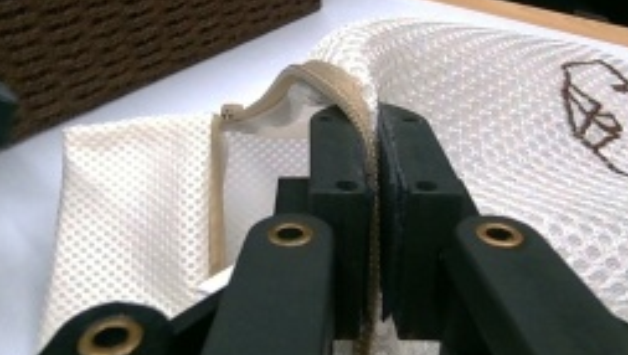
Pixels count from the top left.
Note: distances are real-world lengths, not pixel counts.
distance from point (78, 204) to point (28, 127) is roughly 13 cm
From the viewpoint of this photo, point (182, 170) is 25 cm away.
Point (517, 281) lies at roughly 6 cm from the camera.
